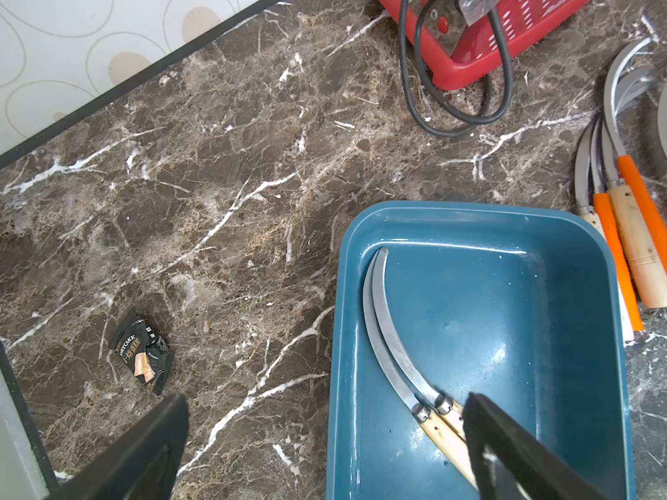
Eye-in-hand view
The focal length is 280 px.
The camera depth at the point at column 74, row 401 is thirty-one centimetres.
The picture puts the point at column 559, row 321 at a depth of thirty centimetres.
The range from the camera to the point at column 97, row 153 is thirty-five centimetres.
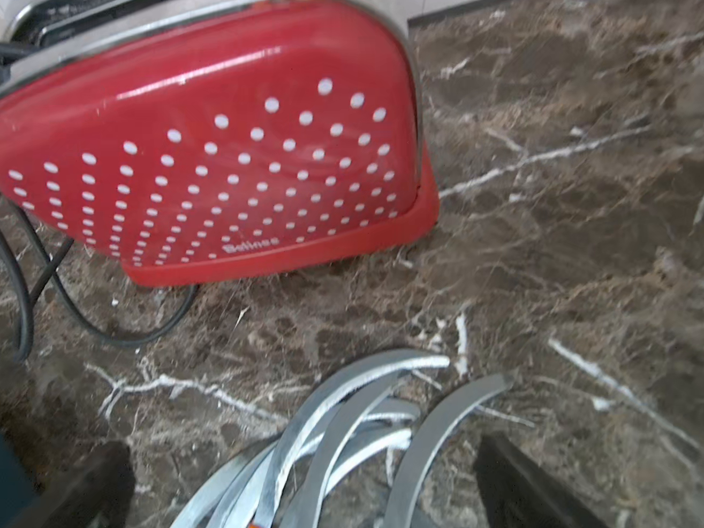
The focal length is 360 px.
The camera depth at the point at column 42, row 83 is fourteen centimetres.
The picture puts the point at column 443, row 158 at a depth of thirty-two centimetres.
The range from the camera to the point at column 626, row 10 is thirty-four centimetres.
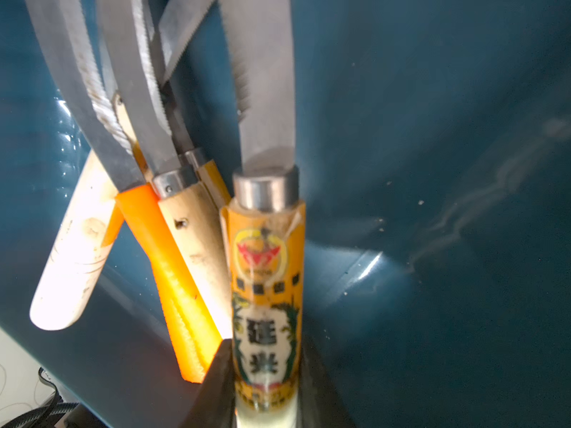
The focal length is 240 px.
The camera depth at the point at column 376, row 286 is twelve centimetres.
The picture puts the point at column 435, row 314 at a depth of ten centimetres.
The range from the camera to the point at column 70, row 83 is eight centimetres.
